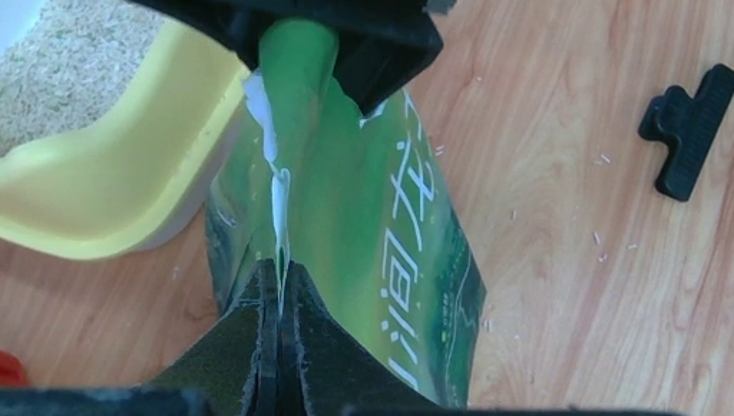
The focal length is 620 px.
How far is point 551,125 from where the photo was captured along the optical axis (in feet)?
1.495

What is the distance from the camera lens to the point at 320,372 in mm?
84

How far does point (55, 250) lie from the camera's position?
356mm

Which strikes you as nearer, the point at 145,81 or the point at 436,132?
the point at 145,81

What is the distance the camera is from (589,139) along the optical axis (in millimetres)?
451

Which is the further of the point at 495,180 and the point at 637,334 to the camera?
the point at 495,180

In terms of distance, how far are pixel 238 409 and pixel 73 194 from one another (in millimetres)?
296

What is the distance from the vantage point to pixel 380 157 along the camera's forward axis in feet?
0.729

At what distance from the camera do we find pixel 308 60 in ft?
0.572

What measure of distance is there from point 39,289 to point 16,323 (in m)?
0.030

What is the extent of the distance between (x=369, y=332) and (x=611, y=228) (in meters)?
0.285

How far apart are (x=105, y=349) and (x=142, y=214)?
0.130 meters

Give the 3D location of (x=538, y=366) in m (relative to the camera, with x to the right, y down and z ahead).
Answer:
(0.105, 0.099, 0.406)

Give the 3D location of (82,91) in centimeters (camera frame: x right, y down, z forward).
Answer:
(-23.5, -9.7, 48.4)

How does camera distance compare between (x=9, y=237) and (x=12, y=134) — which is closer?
(x=9, y=237)

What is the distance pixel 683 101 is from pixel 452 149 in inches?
5.95

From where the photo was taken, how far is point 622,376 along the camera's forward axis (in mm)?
400

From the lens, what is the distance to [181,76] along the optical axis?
0.345 meters

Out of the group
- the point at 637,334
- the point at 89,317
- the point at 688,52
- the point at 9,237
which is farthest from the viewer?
the point at 688,52

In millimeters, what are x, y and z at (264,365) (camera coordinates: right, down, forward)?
(-15, 22, 87)

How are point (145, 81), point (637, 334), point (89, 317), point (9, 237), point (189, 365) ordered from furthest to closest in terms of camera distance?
point (89, 317)
point (637, 334)
point (9, 237)
point (145, 81)
point (189, 365)

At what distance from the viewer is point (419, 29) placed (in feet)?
0.624

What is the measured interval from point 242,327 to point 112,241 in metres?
0.291
